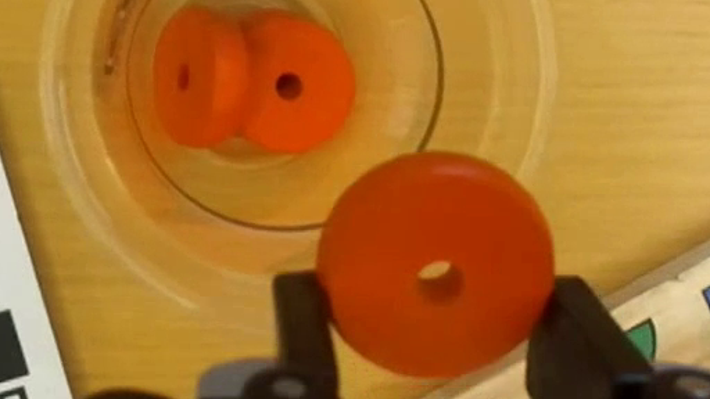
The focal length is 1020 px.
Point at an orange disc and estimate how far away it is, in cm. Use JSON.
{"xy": [438, 236], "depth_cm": 16.5}
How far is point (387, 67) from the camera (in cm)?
29.5
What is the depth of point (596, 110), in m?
0.303
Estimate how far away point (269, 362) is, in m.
0.145
